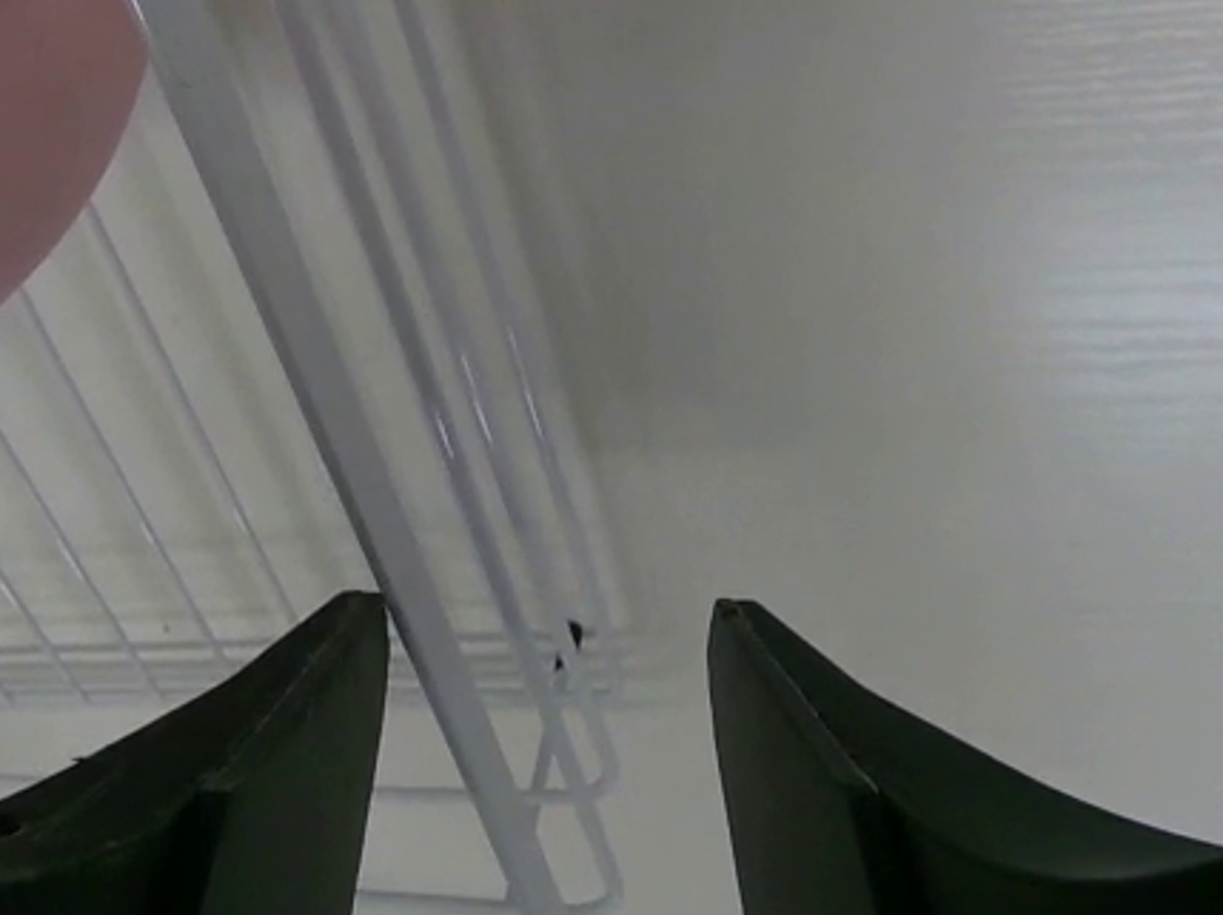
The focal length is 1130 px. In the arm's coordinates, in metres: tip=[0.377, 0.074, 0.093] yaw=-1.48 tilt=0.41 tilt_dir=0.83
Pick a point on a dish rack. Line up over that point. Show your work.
Dish rack: pixel (27, 531)
Spot straight below the gripper: (685, 298)
Offset right in the picture ~ -0.195 m
Offset up in the picture ~ -0.100 m
Picture right, in the arm's axes = (cos(yaw), sin(yaw)) = (cos(-1.48), sin(-1.48)) = (0.091, -0.996)
Picture up, in the arm's axes = (-sin(yaw), cos(yaw)) = (0.996, 0.091)
Move = offset right * picture right + offset up * picture up = -0.195 * (0.091, -0.996) + (-0.100) * (0.996, 0.091) = (-0.117, 0.185) m
Goal = tip + move = (0.377, 0.074) + (-0.117, 0.185) = (0.260, 0.259) m
Distance to move = sqrt((-0.117)**2 + 0.185**2) = 0.219 m
Already lined up (within 0.02 m)? 0.219 >= 0.02, so no
